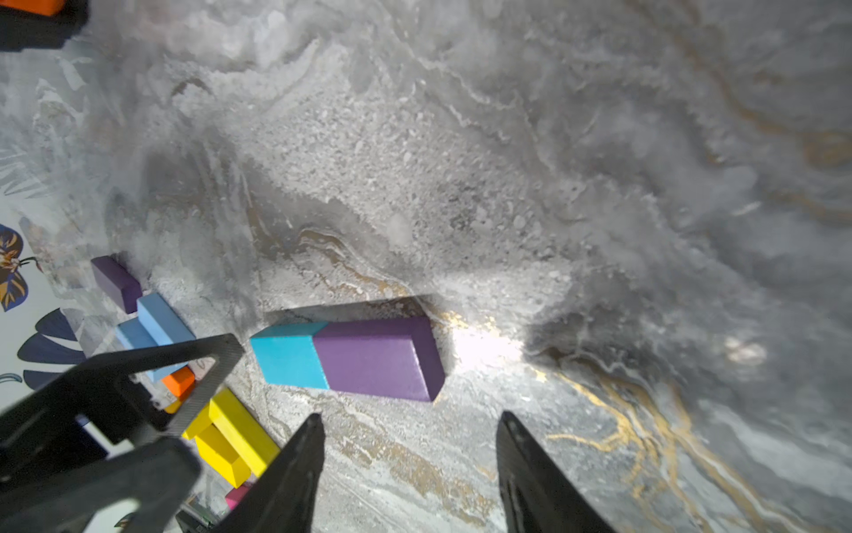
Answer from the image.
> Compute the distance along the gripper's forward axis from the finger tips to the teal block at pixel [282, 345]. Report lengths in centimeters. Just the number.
6.1
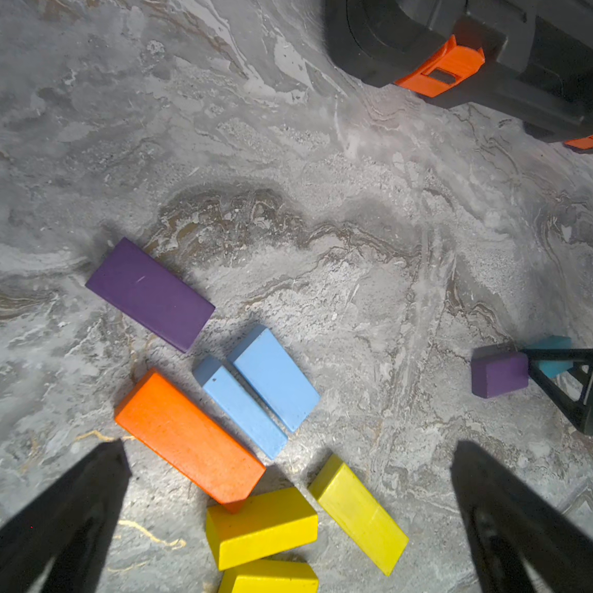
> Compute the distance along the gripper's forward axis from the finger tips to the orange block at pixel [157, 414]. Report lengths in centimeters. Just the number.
6.7
